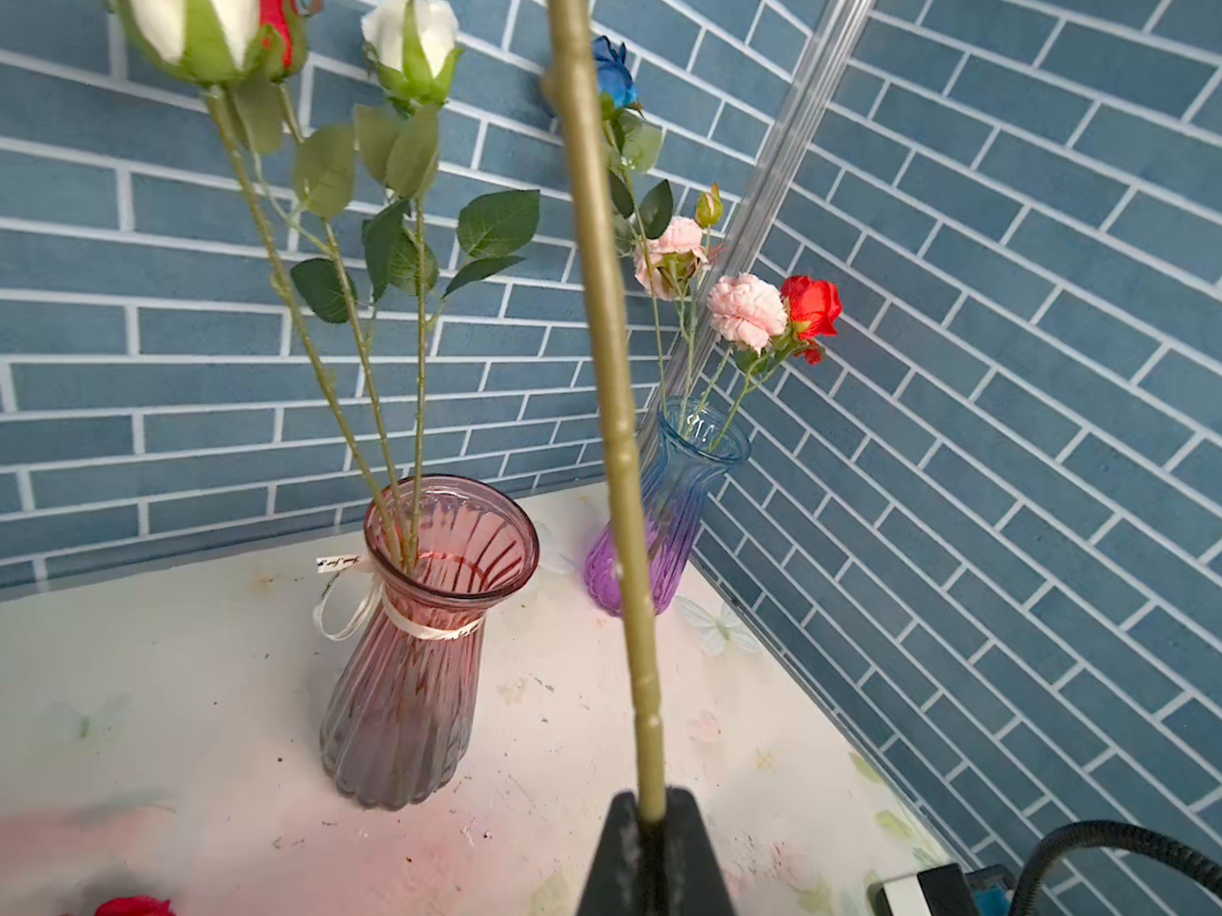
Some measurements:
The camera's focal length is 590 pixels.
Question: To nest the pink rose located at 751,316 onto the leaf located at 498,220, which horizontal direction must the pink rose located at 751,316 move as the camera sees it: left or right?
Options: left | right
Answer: left

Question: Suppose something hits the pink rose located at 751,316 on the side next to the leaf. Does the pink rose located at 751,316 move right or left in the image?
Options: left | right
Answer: right

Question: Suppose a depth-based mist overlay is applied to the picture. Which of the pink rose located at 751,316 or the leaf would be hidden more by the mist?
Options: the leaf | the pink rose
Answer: the pink rose

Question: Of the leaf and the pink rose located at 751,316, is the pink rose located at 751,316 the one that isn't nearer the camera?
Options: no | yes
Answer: yes

